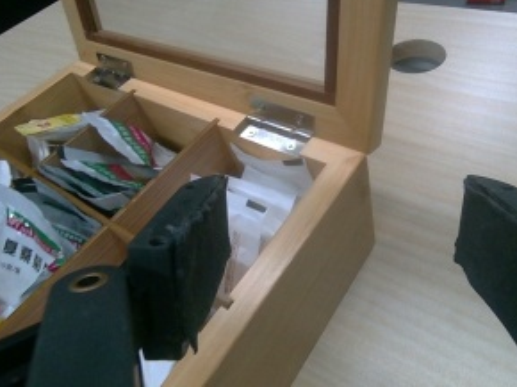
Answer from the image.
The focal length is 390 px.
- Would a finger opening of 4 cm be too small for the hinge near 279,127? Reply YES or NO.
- NO
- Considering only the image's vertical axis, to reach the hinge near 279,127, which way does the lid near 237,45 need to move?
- Down
